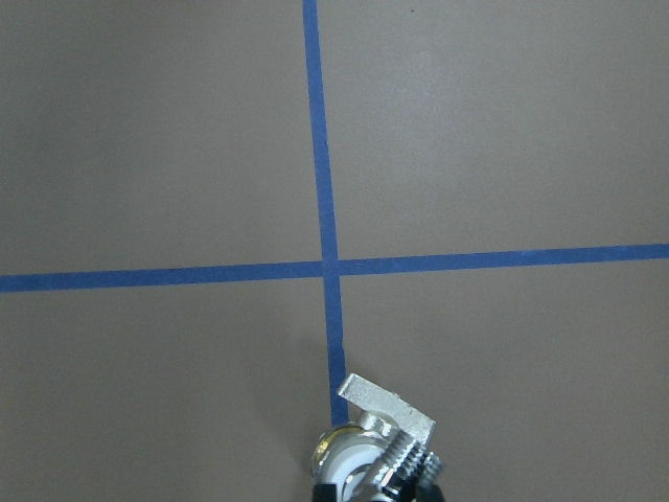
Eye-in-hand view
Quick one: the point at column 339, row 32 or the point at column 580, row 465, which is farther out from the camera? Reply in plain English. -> Farther: the point at column 339, row 32
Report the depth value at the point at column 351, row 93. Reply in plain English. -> Approximately 32.5 centimetres.
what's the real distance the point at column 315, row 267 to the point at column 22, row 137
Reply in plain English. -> Roughly 20.2 centimetres.
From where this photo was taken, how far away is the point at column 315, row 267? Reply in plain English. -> Depth: 29.6 centimetres.
